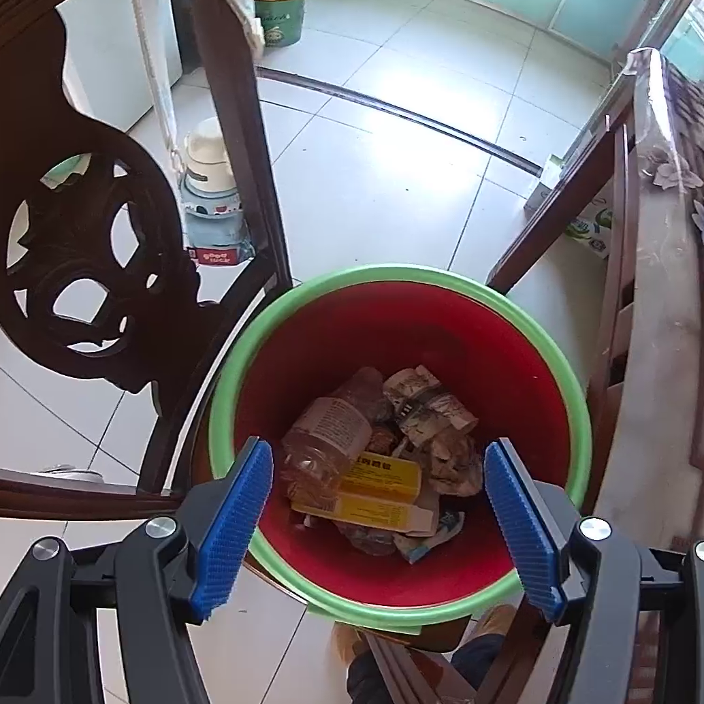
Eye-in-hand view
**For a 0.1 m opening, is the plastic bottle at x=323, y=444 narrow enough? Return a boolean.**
true

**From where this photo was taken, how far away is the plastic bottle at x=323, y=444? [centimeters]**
It's about 33.1 cm away.

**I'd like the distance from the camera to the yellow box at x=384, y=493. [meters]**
I'd estimate 0.379 m.

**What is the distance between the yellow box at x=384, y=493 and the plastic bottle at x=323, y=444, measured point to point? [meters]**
0.093 m or so.

